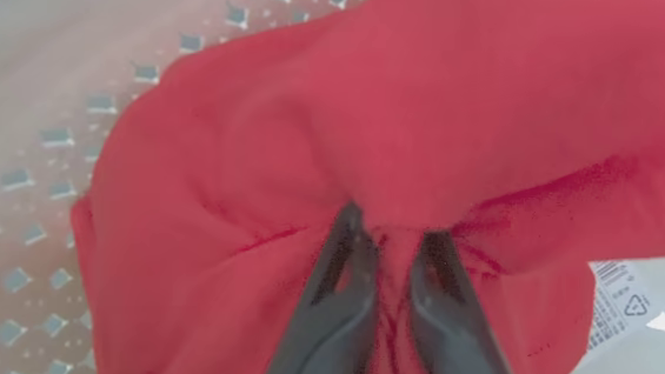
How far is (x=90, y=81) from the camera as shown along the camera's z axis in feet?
0.515

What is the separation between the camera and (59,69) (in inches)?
5.78

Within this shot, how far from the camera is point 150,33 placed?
15.5cm

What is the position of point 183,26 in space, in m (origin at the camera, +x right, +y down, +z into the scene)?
(-0.040, -0.043, 0.160)

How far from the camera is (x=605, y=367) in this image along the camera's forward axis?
0.205 m

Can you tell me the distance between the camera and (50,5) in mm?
129

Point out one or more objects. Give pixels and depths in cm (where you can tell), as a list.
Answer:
- label sticker (619,302): 20.5 cm
- red clothing (527,80)

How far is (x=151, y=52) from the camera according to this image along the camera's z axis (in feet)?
0.532

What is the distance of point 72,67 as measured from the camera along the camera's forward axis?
14.9 cm

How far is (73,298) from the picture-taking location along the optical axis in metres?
0.182
